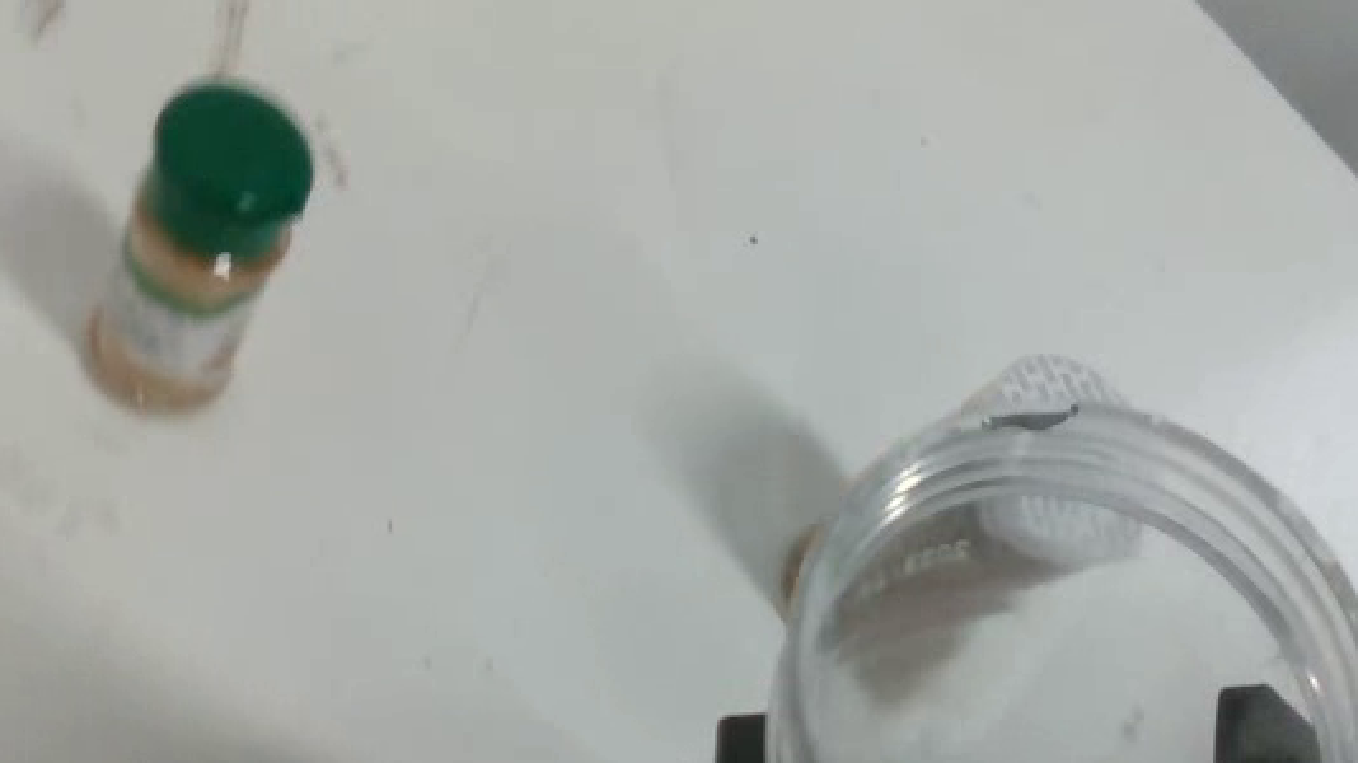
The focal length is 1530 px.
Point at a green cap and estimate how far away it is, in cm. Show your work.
Pixel: (230, 184)
Opposite edges: (217, 253), (244, 88)
Size in pixels = √((244 - 217)² + (253 - 88)²) = 167 px
True size ≈ 3.9 cm
Depth = focal length × true size / size in pixels = 1530 × 3.9 / 167 = 35.7 cm
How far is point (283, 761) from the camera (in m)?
0.414
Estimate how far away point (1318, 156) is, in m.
0.813
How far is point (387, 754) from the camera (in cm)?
42.9
